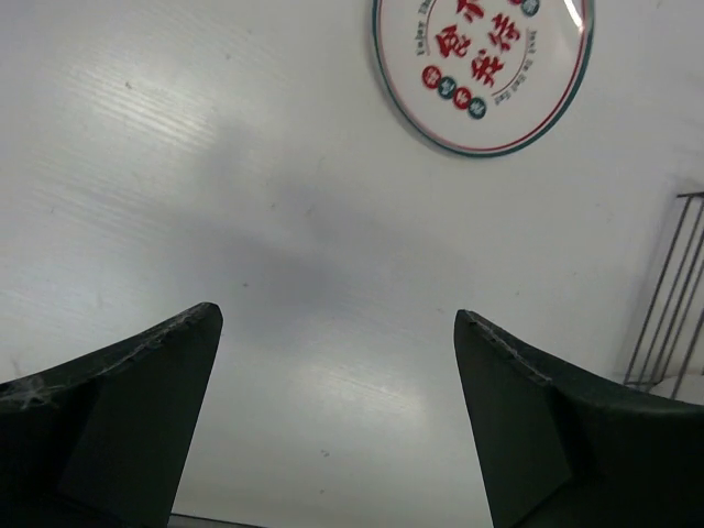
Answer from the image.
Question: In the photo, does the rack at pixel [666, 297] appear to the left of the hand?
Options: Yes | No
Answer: No

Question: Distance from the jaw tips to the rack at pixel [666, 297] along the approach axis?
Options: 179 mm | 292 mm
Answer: 179 mm

